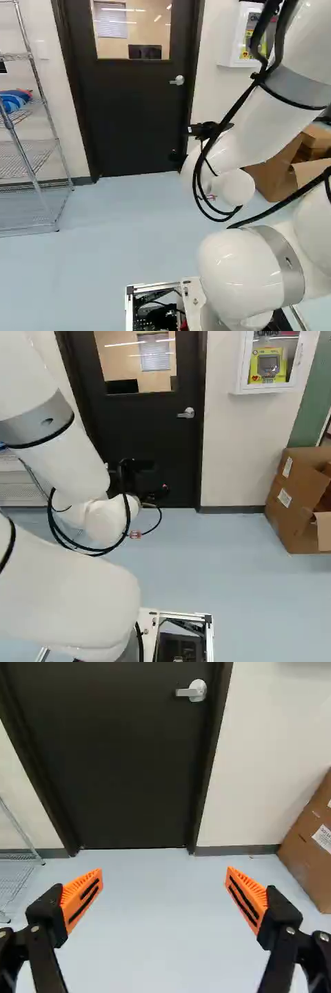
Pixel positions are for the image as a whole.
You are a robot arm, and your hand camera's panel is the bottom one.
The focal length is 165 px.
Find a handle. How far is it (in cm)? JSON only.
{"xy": [192, 690], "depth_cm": 67.9}
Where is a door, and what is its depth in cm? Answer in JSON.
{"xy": [119, 765], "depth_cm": 94.8}
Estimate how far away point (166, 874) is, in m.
1.125
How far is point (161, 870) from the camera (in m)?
1.158
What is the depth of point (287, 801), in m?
1.018
